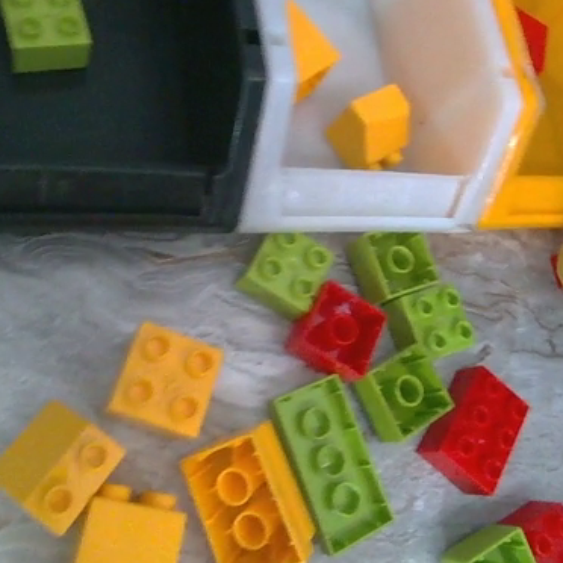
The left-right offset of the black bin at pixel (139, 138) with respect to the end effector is 7 centimeters to the left.
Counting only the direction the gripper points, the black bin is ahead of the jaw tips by 19 centimeters.
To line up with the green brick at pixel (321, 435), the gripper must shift right.
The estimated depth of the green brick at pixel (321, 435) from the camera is 25 centimeters.
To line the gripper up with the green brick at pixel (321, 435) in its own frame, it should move 1 centimeter to the right and 11 centimeters down.
